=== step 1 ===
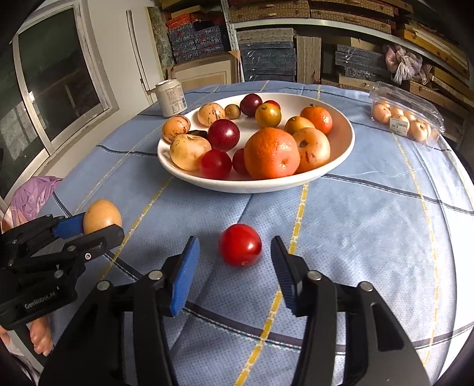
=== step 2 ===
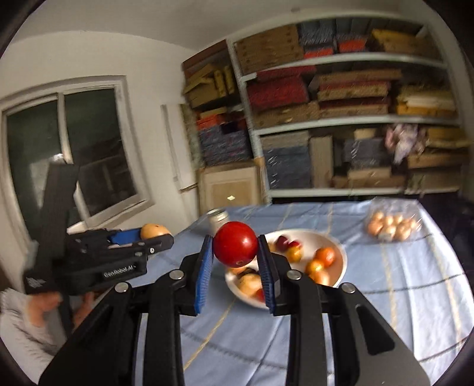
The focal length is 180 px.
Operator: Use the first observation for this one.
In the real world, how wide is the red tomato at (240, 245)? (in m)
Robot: 0.030
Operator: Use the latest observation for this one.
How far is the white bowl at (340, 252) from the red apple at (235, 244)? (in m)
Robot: 0.331
